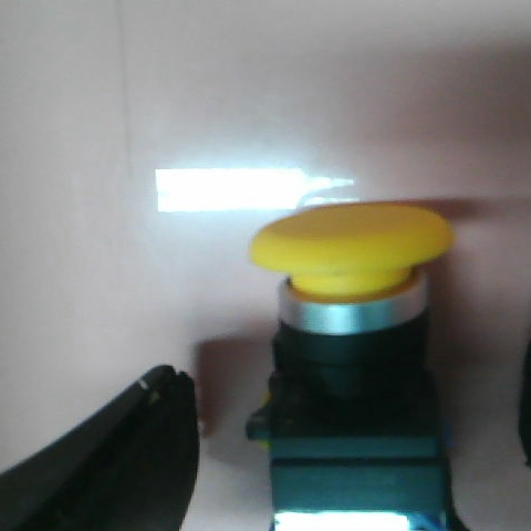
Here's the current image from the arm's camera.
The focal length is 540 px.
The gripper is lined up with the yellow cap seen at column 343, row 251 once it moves 0.1 inches left and 1.5 inches up.
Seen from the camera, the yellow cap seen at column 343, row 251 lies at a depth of 3.6 inches.
